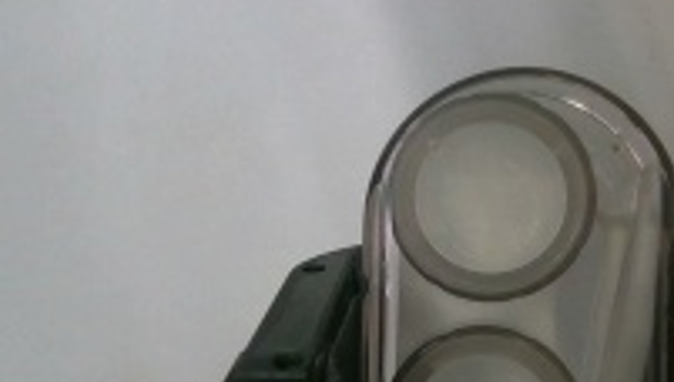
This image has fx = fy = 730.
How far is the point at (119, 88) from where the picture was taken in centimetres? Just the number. 29.7
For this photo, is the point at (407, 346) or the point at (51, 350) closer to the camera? point at (407, 346)
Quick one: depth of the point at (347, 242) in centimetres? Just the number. 27.6
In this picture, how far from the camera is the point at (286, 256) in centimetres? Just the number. 27.7
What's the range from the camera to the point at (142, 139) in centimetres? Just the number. 29.2
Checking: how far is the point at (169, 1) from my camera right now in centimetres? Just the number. 30.2
